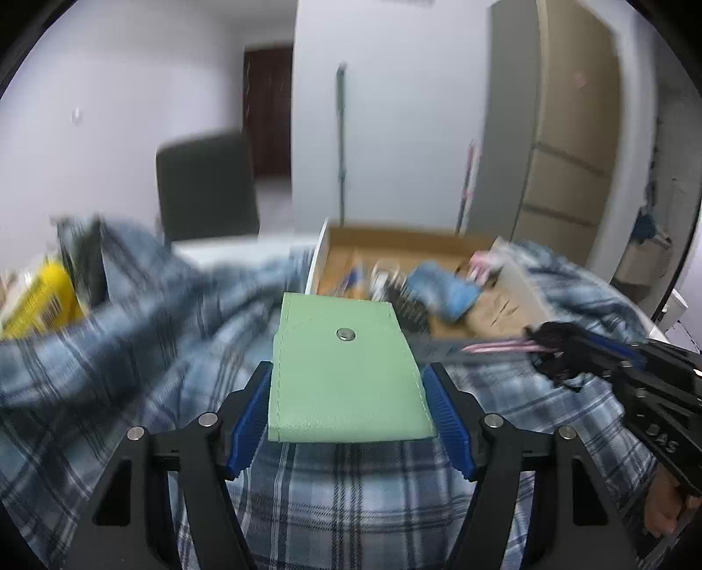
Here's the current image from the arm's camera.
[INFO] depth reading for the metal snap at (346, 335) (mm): 140
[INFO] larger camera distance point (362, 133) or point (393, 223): point (393, 223)
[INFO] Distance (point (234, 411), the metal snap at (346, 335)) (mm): 74
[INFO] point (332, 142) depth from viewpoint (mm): 1146
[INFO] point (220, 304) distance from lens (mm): 219
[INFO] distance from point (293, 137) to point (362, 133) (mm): 335
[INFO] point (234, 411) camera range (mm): 78
